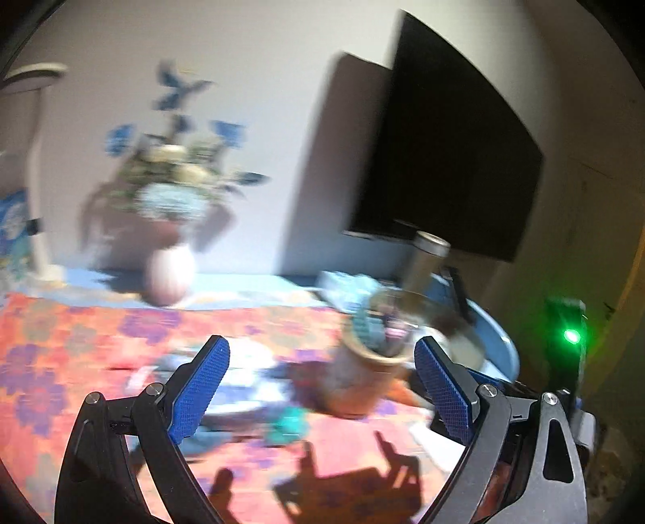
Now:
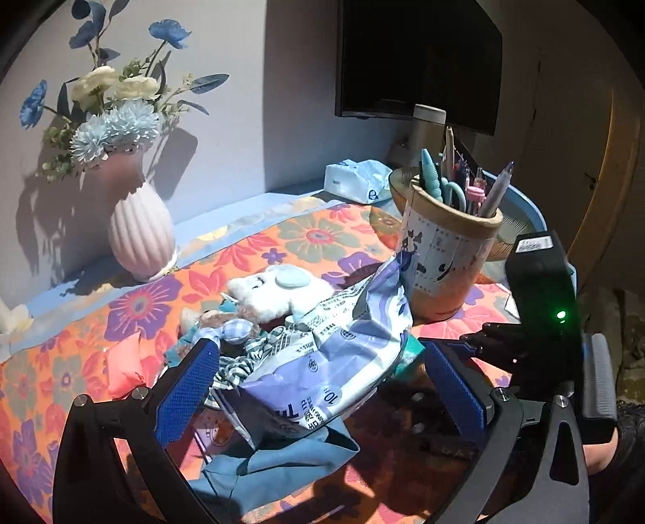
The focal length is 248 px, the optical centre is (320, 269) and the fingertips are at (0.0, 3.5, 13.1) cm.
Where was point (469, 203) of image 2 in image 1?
[386, 341]
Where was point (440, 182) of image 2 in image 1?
[370, 322]
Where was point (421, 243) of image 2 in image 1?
[340, 361]
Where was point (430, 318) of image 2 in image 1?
[339, 413]
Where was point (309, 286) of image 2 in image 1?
[253, 358]
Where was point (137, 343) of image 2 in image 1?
[140, 344]
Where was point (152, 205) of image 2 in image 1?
[183, 260]
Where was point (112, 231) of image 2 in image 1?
[150, 262]
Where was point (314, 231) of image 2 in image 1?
[290, 322]
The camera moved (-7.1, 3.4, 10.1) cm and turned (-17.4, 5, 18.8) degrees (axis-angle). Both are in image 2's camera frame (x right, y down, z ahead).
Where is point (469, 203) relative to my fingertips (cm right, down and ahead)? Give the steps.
Match in image 1: (386, 341)
Lens distortion: too large to triangulate
Depth by eye ≈ 19.0 cm
Right of the camera ≈ 13.5 cm
Down from the camera ≈ -6.0 cm
Offset = (right, down, depth) − fingertips = (13.5, -6.0, 19.0) − (0.0, 3.5, 13.1) = (13.5, -9.5, 5.9) cm
Is that point where the fingertips would close? no
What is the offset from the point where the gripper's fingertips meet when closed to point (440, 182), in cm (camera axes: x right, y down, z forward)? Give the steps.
Match in image 1: (370, 322)
Lens distortion: too large to triangulate
Depth by eye ≈ 19.4 cm
Right of the camera ≈ 10.8 cm
Down from the camera ≈ -7.8 cm
Offset = (right, down, depth) − fingertips = (10.8, -7.8, 19.4) − (0.0, 3.5, 13.1) = (10.8, -11.3, 6.3) cm
Is that point where the fingertips would close? no
